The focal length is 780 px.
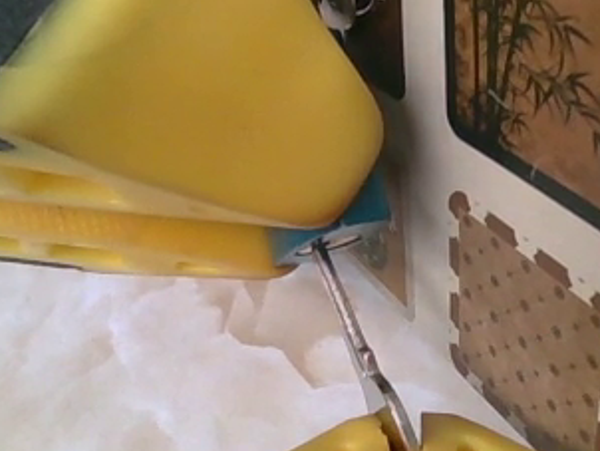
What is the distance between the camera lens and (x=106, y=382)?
22.5 centimetres

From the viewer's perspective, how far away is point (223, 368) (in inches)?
8.42

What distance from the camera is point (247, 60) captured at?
0.075m

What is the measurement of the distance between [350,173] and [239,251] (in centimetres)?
2.1

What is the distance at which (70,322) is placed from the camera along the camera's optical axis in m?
0.243

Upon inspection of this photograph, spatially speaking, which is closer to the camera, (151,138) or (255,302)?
(151,138)

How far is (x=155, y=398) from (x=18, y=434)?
0.130ft

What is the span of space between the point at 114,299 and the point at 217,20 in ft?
0.596

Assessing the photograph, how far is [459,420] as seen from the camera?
0.292 ft

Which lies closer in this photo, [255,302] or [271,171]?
[271,171]

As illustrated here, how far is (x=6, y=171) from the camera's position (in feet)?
0.236

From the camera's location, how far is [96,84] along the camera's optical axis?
0.221ft

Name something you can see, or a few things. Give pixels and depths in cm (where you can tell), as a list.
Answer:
- slim dark-metal key [364,370]
- tiny blue padlock [356,207]: 8.9 cm

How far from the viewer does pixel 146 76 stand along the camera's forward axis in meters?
0.070

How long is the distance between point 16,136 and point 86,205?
14 millimetres

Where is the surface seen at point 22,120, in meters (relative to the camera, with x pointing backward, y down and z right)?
(-0.065, -0.009, -0.022)

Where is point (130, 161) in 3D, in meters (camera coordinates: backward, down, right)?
(-0.070, -0.006, -0.015)
